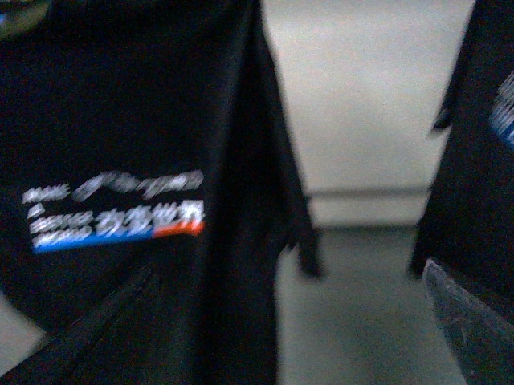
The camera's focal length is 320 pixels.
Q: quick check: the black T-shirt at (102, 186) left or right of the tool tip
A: Looks like left.
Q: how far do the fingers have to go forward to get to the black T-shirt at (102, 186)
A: Looks like 0.230 meters.
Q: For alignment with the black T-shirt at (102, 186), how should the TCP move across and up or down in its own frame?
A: Go 0.178 meters to the left and 0.095 meters down.
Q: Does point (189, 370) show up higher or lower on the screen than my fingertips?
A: In the shot, point (189, 370) appears lower than the fingertips.
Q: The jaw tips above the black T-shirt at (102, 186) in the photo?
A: No.
